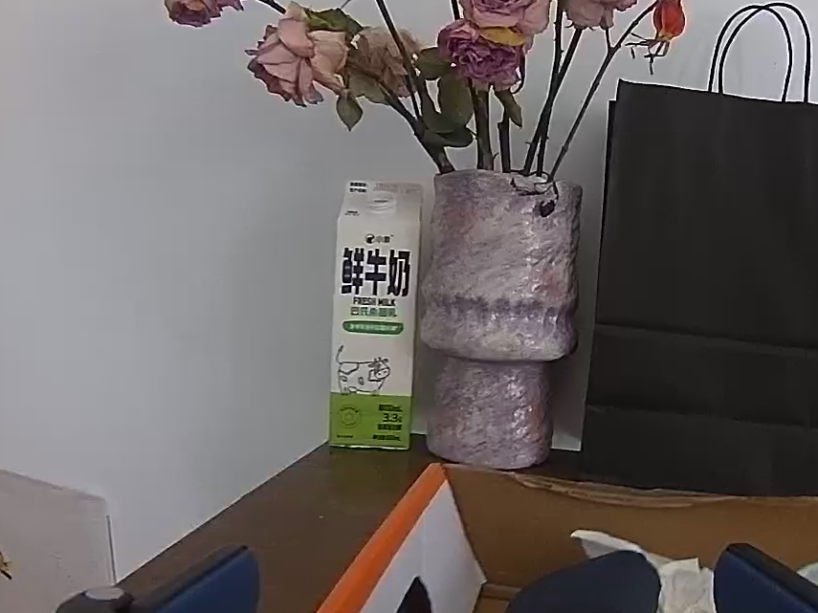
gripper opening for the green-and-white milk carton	2.8 in
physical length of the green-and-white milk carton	9.3 in
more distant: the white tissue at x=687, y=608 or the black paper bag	the black paper bag
